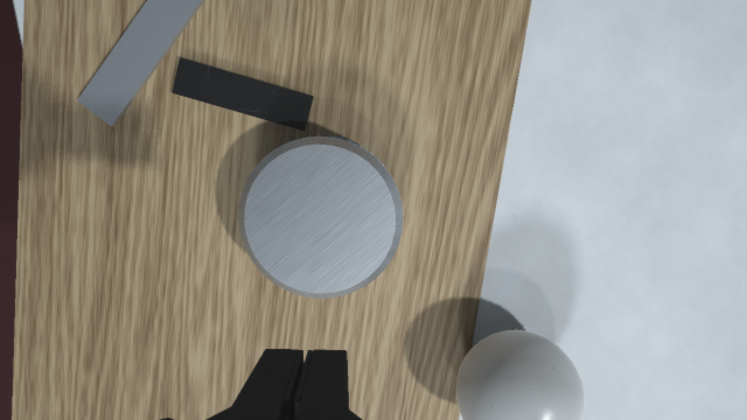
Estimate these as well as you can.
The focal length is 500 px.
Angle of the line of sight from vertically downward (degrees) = 9
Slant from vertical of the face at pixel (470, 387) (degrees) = 22
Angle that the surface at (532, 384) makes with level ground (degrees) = 36
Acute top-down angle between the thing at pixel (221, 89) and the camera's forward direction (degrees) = 71
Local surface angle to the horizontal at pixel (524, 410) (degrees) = 21
